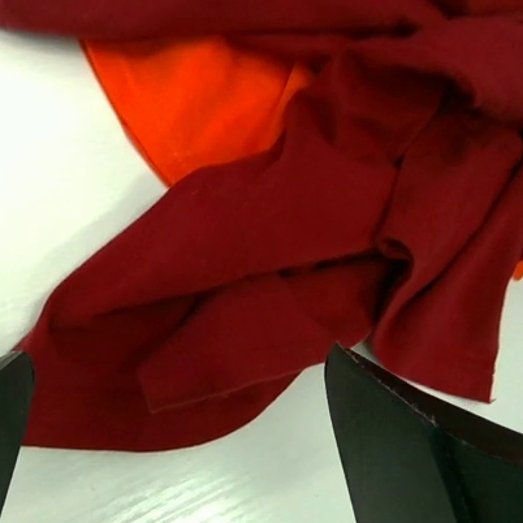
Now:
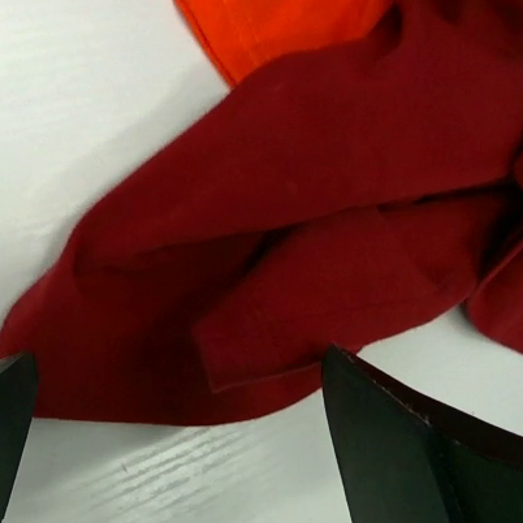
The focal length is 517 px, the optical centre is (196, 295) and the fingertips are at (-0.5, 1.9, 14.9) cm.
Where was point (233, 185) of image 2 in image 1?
[161, 263]
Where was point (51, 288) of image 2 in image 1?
[32, 342]
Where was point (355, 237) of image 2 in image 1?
[260, 296]
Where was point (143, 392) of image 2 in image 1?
[108, 424]
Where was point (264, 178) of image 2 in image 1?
[184, 257]
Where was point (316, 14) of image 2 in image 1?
[233, 134]
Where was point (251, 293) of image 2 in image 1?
[179, 341]
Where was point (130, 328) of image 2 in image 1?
[94, 373]
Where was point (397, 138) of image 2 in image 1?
[280, 224]
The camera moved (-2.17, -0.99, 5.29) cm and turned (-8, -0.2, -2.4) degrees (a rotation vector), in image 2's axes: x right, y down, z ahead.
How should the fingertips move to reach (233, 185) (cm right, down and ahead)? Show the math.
Match in image 1: (161, 263)
Lens distortion: small
With the camera's turn undone = (161, 263) rotated by (8, 0.2, 2.4) degrees = (165, 188)
Disparity in x = 165 − 233 = -68 px
Pixels from centre = 165 − 196 = -31 px
Depth = (focal length × move right − pixels from centre × move ahead) / disparity = (517 × (-2.17) − (-31) × 5.29) / (-68) = (-1121.89 − (-163.99)) / (-68) = -957.9 / (-68) = 14.1 cm
Right of the camera = (x − centre x) × depth / focal length = (233 − 196) × 14.1 / 517 = 1.0 cm
Down from the camera = (y − centre y) × depth / focal length = (185 − 295) × 14.1 / 517 = -3.0 cm
Offset = (right, down, depth) − fingertips = (1.0, -3.0, 14.1) − (-0.5, 1.9, 14.9) = (1.5, -4.9, -0.8) cm
Would the fingertips close on that exact spot? no
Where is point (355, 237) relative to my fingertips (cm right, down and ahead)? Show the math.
Match in image 1: (260, 296)
Lens distortion: small
With the camera's turn undone = (260, 296) rotated by (8, 0.2, 2.4) degrees = (264, 226)
Disparity in x = 264 − 355 = -91 px
Pixels from centre = 264 − 196 = 68 px
Depth = (focal length × move right − pixels from centre × move ahead) / disparity = (517 × (-2.17) − 68 × 5.29) / (-91) = (-1121.89 − 359.72) / (-91) = -1481.61 / (-91) = 16.3 cm
Right of the camera = (x − centre x) × depth / focal length = (355 − 196) × 16.3 / 517 = 5.0 cm
Down from the camera = (y − centre y) × depth / focal length = (237 − 295) × 16.3 / 517 = -1.8 cm
Offset = (right, down, depth) − fingertips = (5.0, -1.8, 16.3) − (-0.5, 1.9, 14.9) = (5.5, -3.7, 1.4) cm
Would the fingertips close on that exact spot? no
